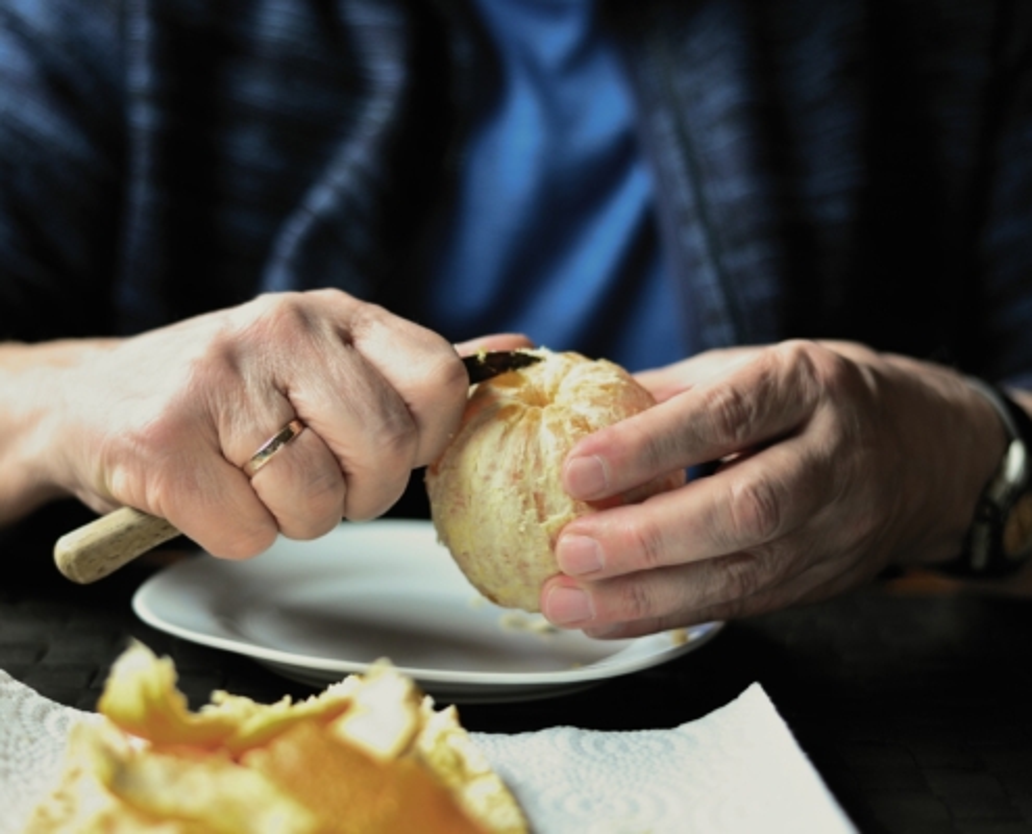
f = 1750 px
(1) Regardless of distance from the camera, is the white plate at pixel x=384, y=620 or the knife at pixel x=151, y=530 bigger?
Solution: The white plate
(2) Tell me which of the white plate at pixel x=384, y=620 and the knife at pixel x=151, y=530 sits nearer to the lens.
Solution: The knife
